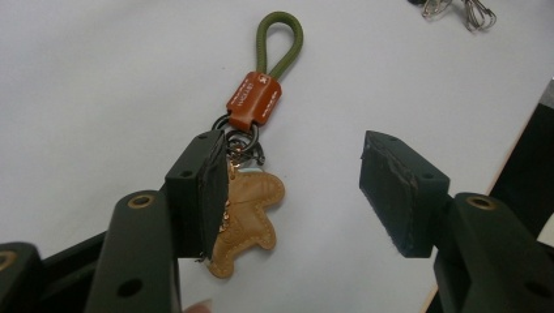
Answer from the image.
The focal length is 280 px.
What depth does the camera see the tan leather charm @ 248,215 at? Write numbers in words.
fifteen centimetres
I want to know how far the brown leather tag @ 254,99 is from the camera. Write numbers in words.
seventeen centimetres
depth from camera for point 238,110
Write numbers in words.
seventeen centimetres
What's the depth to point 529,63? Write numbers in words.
twenty-five centimetres
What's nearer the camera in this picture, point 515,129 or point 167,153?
point 167,153
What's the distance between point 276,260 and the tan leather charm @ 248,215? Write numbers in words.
three centimetres
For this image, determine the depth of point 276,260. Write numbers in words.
fifteen centimetres
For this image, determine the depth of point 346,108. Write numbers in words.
twenty centimetres
